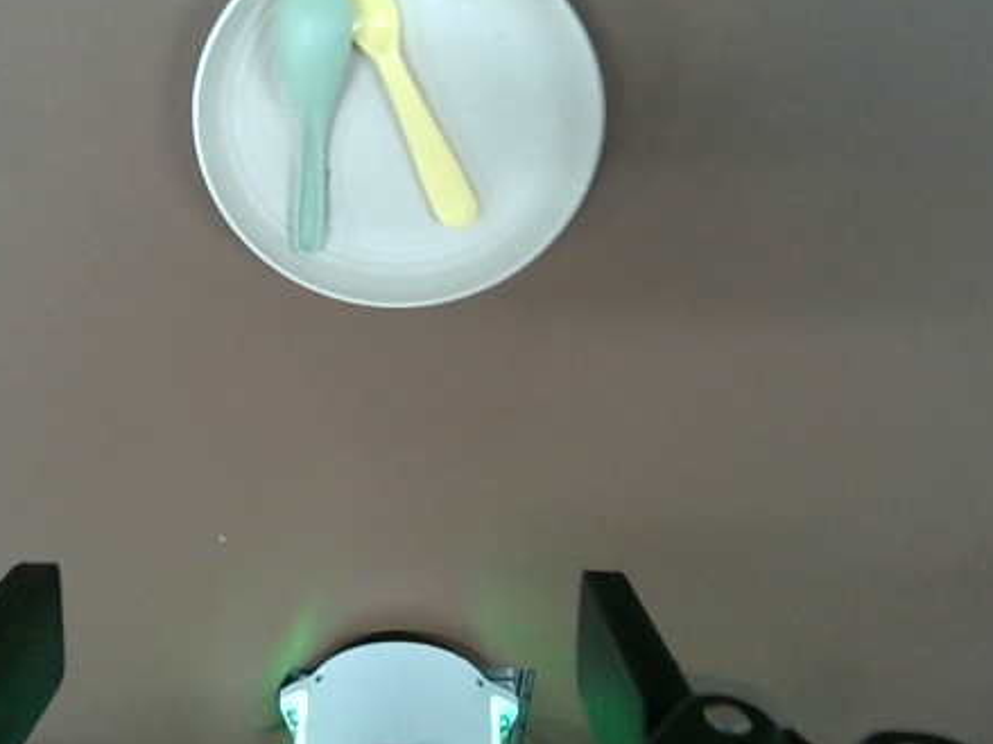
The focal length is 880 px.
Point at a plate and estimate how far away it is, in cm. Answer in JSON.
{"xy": [498, 48], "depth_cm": 42.5}
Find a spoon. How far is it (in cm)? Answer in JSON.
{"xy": [313, 7], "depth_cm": 39.8}
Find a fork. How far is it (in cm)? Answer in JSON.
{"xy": [378, 21], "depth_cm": 41.3}
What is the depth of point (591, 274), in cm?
49.3
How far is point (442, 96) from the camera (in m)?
0.438
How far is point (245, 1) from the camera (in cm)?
40.3
